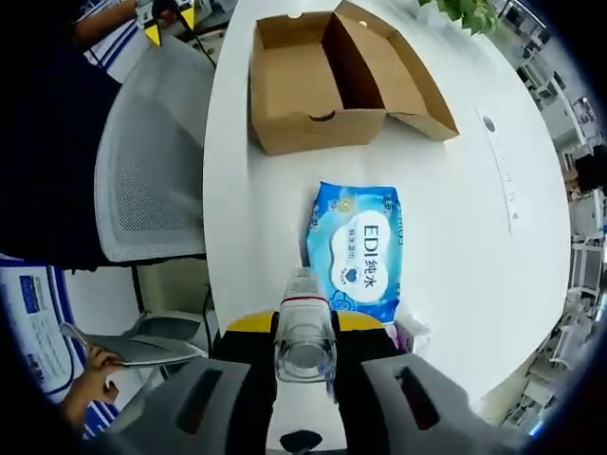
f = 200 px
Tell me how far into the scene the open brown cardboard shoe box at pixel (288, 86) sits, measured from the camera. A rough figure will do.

The open brown cardboard shoe box at pixel (288, 86) sits about 29 centimeters away.

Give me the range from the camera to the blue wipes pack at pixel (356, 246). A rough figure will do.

The blue wipes pack at pixel (356, 246) sits about 22 centimeters away.

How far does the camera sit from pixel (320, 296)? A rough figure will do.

About 11 centimeters.

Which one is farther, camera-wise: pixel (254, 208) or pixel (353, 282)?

Pixel (254, 208), I'd say.

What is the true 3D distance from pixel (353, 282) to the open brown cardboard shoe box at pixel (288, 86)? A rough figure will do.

It comes to 33 centimeters.

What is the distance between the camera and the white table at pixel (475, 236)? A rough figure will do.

I'd say 25 centimeters.

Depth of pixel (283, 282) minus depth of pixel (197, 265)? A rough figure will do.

My estimate is -80 centimeters.

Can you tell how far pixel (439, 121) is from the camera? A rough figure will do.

25 centimeters.

